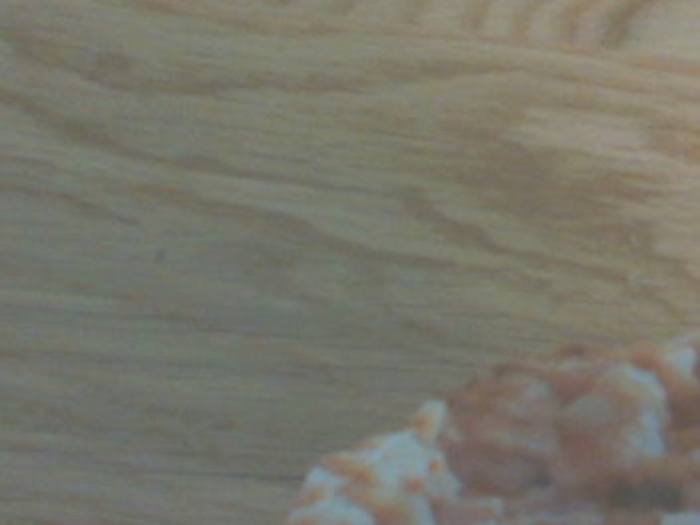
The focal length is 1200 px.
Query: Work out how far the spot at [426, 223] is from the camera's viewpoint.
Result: About 283 mm
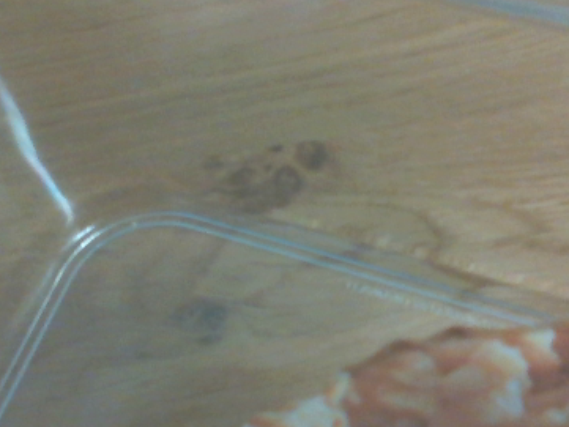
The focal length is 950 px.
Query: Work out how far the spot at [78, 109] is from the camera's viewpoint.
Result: About 340 mm
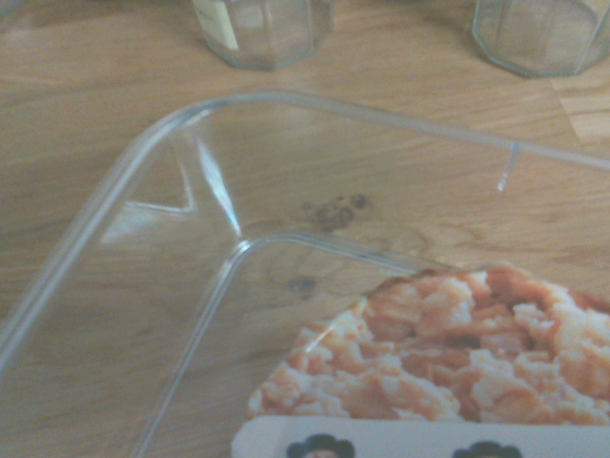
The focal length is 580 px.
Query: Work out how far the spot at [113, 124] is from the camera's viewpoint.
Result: About 421 mm
